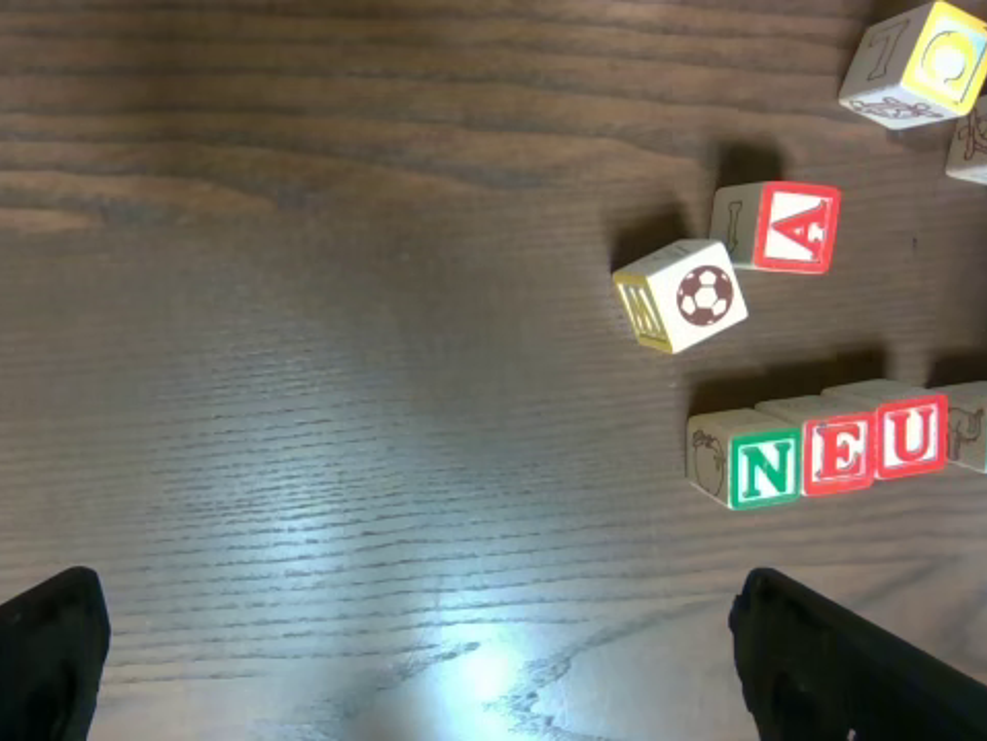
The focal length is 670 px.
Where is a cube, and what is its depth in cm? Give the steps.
Pixel: (924, 60)
Edges: (865, 39), (977, 95)
Apparent span = √((977 − 865)² + (95 − 39)²) = 125 px
Actual span ≈ 4.2 cm
Depth = focal length × actual span ÷ apparent span = 670 × 4.2 ÷ 125 = 22.5 cm
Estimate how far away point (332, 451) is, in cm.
25.6
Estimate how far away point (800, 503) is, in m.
0.287
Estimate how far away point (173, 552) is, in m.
0.255
